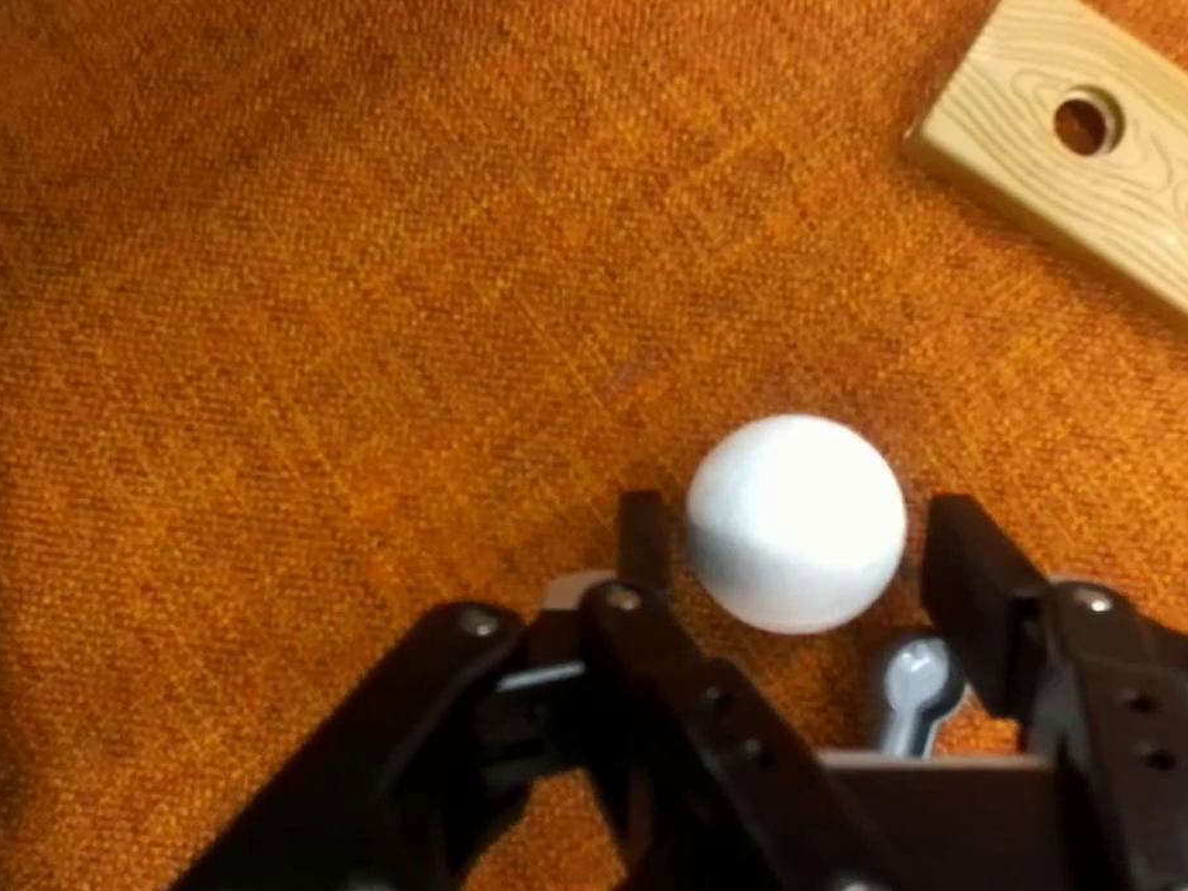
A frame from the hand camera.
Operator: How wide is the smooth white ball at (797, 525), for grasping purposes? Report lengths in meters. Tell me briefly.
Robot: The real width of the smooth white ball at (797, 525) is roughly 0.037 m.
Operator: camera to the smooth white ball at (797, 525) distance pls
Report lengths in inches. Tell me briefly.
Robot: The depth of the smooth white ball at (797, 525) is 6.0 in.
